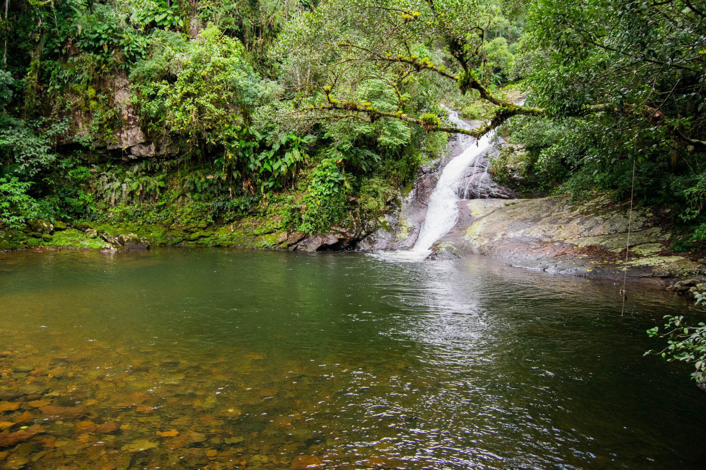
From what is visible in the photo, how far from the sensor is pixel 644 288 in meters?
9.43

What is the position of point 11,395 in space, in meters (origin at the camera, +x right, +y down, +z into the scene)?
(-3.39, 1.59, 3.88)

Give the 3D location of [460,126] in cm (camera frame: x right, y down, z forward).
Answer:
(669, -678, 2430)

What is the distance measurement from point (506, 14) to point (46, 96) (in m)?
18.9

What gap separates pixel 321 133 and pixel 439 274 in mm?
10862

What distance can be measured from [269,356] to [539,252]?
10587mm

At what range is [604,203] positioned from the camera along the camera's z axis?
44.1 ft

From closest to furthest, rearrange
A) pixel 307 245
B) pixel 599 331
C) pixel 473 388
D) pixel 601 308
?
pixel 473 388 < pixel 599 331 < pixel 601 308 < pixel 307 245

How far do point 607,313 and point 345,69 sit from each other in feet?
25.5

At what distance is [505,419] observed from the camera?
12.3 feet

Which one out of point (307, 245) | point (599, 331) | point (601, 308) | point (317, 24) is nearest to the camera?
point (599, 331)

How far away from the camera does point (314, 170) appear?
17281 millimetres

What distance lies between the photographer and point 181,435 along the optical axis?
11.0ft

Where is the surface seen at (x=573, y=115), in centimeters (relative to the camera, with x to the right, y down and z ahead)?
(357, -195, 634)

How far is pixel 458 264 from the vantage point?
1259cm

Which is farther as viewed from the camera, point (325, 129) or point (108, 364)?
point (325, 129)

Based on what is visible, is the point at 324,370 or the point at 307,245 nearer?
the point at 324,370

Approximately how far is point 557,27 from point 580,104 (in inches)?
48.2

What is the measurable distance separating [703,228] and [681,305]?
3.07 meters

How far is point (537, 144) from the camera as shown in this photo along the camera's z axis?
16.2 m

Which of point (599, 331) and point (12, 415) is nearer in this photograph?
point (12, 415)

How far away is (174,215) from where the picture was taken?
59.0ft

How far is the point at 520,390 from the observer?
430cm
